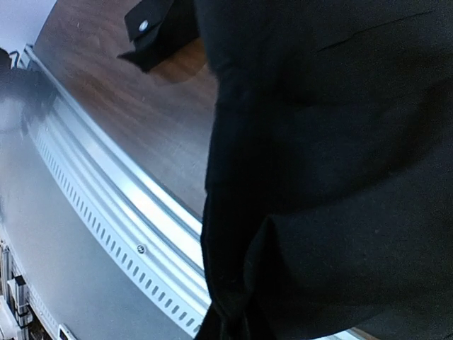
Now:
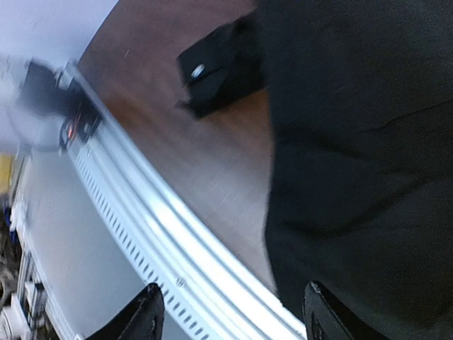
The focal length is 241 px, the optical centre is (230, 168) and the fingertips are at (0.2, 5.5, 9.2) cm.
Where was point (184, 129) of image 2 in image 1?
[134, 86]
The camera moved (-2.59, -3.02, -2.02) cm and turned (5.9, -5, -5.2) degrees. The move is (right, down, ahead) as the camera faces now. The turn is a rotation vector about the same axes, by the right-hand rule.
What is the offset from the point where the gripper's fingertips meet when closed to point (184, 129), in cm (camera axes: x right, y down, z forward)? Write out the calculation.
In image 1: (134, 86)
Lens distortion: too large to triangulate
Depth ≈ 29.2 cm
Right of the camera = (x − centre x) × depth / focal length = (184 − 230) × 29.2 / 241 = -5.6 cm
Down from the camera = (y − centre y) × depth / focal length = (129 − 168) × 29.2 / 241 = -4.7 cm
Offset = (right, down, depth) − fingertips = (-5.6, -4.7, 29.2) − (0.2, 5.5, 9.2) = (-5.8, -10.2, 20.0) cm
Would the fingertips close on that exact spot? no
